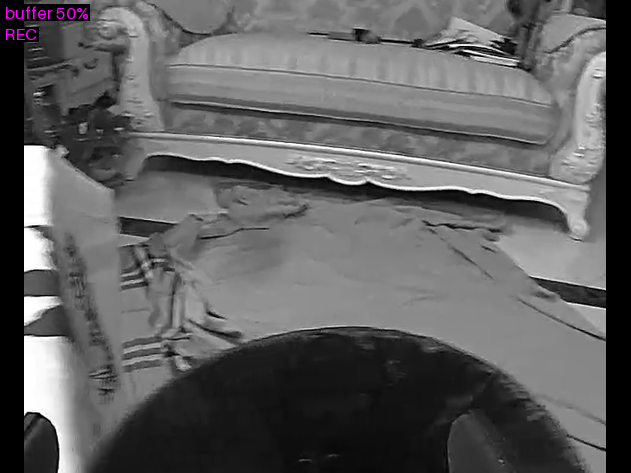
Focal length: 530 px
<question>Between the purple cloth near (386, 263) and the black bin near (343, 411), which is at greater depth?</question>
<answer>the purple cloth</answer>
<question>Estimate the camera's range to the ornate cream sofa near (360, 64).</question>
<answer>~1.58 m</answer>
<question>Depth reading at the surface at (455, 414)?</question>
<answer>~0.33 m</answer>
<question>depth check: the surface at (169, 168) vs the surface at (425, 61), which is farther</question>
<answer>the surface at (169, 168)</answer>
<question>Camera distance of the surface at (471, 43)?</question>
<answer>~1.73 m</answer>
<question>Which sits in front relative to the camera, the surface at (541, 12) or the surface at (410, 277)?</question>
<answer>the surface at (410, 277)</answer>
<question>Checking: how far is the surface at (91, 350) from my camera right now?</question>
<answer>~0.41 m</answer>
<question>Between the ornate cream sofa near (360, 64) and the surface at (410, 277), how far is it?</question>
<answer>~0.67 m</answer>
